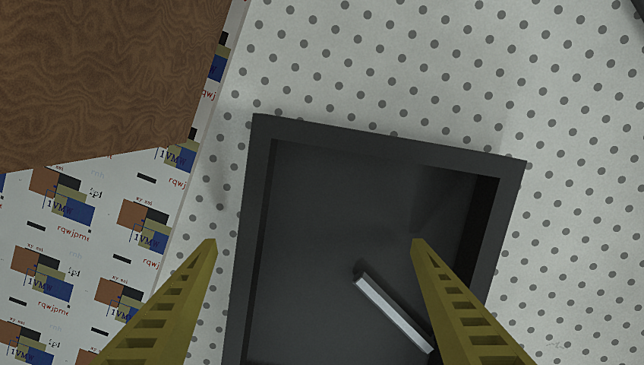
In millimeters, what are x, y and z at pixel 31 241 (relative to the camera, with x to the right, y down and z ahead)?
(-764, 155, 863)

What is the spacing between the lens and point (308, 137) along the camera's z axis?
0.103 m

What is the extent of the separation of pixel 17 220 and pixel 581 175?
115.6 centimetres

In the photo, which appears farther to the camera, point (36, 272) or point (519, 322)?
point (36, 272)

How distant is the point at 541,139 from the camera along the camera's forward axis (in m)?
0.119

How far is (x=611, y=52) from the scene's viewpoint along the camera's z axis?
0.113 m

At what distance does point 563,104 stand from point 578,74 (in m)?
0.011

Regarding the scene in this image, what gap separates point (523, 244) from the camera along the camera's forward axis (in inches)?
5.01

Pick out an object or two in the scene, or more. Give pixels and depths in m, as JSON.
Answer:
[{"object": "tray", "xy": [350, 231], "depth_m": 0.125}]

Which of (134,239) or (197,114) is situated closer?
(197,114)

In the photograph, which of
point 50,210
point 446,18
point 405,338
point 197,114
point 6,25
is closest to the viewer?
point 446,18

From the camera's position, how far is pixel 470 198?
121mm

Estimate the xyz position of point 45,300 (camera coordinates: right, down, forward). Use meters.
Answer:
(-0.756, 0.322, 0.895)

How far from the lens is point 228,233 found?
0.425 ft

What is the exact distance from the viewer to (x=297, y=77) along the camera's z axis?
11.7cm

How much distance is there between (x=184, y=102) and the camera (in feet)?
2.324

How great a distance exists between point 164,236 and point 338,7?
0.869 meters

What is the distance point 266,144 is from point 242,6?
76.0 centimetres
